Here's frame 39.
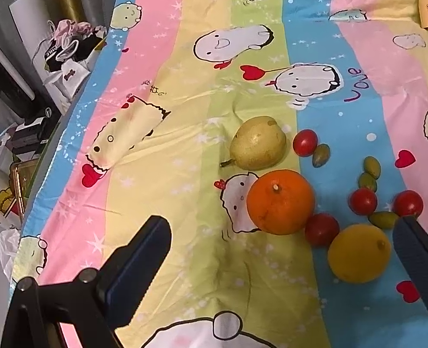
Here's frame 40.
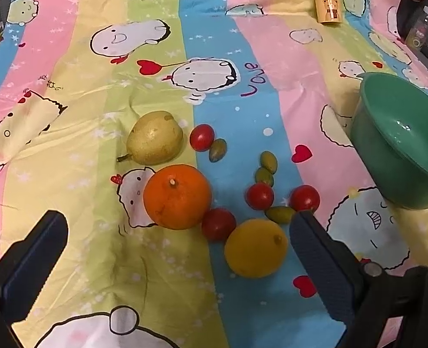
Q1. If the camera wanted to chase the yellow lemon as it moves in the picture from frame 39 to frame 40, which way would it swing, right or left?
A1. left

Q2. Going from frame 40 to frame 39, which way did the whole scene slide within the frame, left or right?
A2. right

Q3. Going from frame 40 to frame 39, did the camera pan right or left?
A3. left

